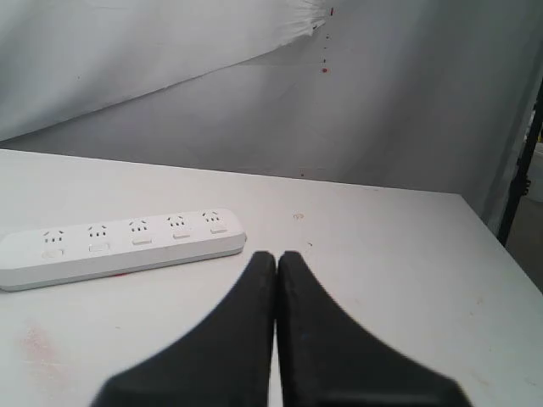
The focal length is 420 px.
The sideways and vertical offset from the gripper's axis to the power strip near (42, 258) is 0.217 m to the left and 0.132 m down.
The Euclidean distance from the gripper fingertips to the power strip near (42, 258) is 0.360 m.
